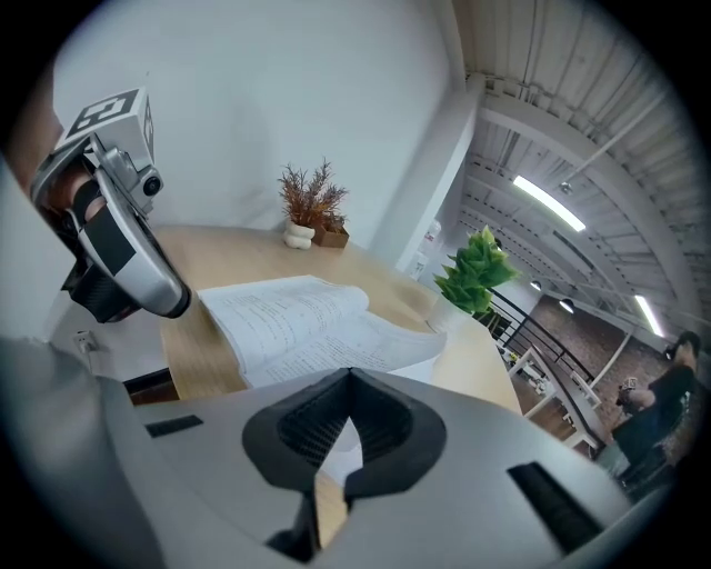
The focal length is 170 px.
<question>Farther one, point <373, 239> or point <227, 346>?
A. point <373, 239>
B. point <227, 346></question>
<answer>A.</answer>
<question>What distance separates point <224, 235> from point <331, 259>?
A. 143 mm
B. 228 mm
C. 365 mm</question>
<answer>C.</answer>
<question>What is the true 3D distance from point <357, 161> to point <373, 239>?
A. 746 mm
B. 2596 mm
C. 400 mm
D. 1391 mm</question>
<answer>A.</answer>
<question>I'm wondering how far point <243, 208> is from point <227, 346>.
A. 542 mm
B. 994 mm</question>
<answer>A.</answer>
